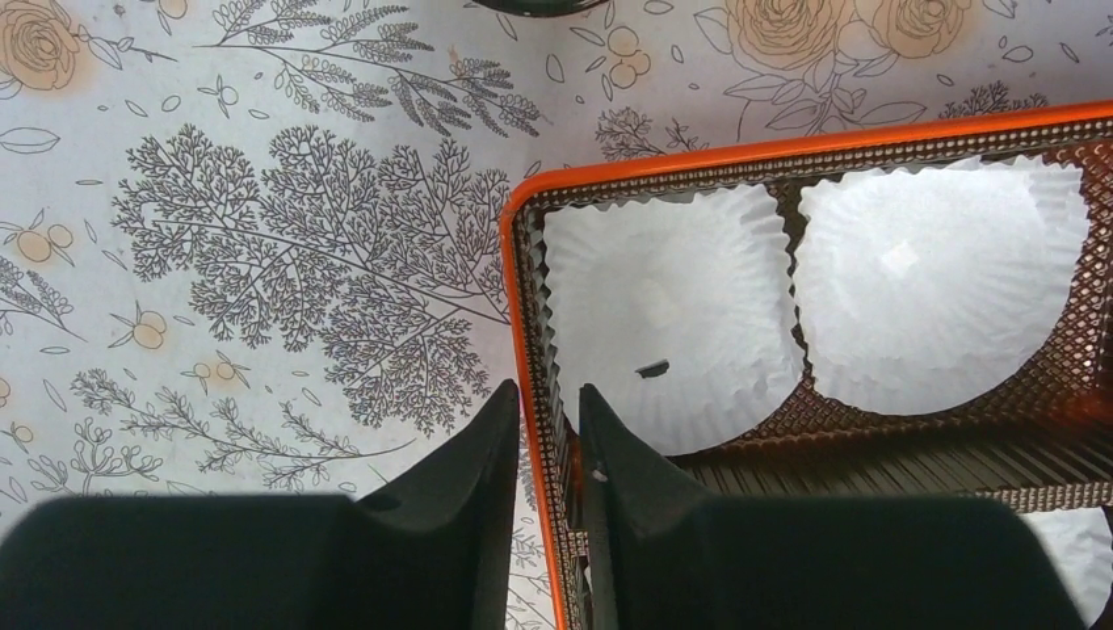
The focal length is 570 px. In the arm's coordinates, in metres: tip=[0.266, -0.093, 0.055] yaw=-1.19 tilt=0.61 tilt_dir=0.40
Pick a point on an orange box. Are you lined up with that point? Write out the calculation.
Orange box: pixel (786, 150)
Where the gripper would land if it went straight down: (551, 385)
Error right in the image ≈ 0.059 m
Error up in the image ≈ 0.062 m
Image right, in the arm's axes = (cos(yaw), sin(yaw)) = (cos(-1.19), sin(-1.19)) = (0.372, -0.928)
Image up, in the arm's axes = (-sin(yaw), cos(yaw)) = (0.928, 0.372)
Move = error right · image right + error up · image up = 0.059 · (0.372, -0.928) + 0.062 · (0.928, 0.372) = (0.079, -0.032) m
New position = tip + move = (0.266, -0.093) + (0.079, -0.032) = (0.345, -0.125) m
Distance to move = √(0.079² + (-0.032)²) = 0.085 m
Lined up (within 0.02 m)? 0.085 ≥ 0.02, so no
